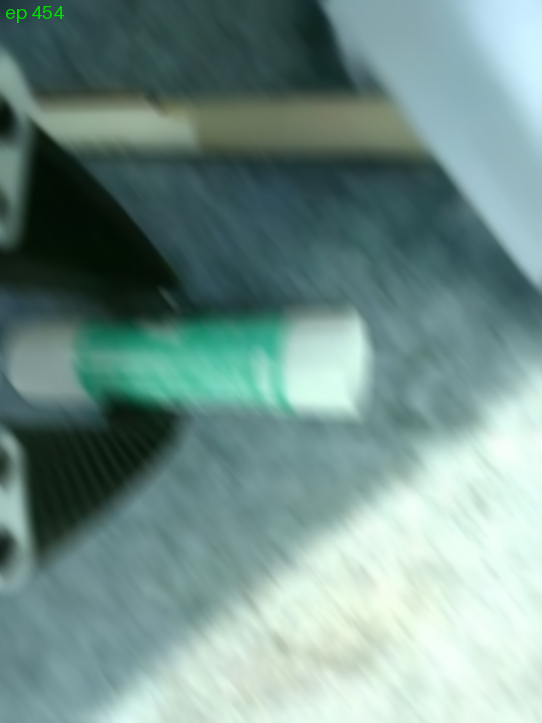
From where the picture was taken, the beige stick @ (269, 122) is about 0.104 m away.
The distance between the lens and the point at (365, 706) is 0.104 m.
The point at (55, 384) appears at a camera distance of 0.112 m.
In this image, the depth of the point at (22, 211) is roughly 0.076 m.
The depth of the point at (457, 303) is 0.098 m.
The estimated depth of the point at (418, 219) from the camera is 0.101 m.
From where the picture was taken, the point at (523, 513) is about 0.094 m away.
